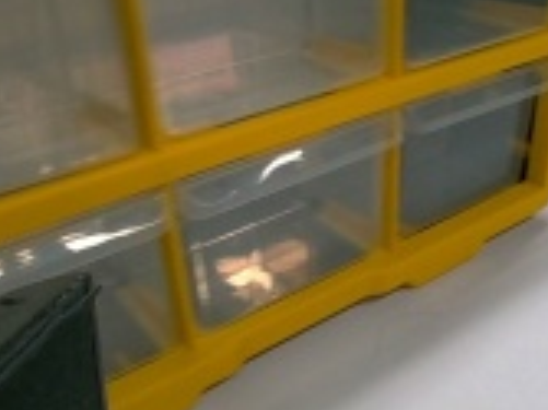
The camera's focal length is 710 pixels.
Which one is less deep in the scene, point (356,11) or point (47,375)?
point (47,375)
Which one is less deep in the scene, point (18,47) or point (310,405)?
point (18,47)
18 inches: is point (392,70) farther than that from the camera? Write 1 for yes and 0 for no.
0
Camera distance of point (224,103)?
11.3 inches
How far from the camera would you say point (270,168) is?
11.8 inches
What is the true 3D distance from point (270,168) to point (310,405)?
4.2 inches
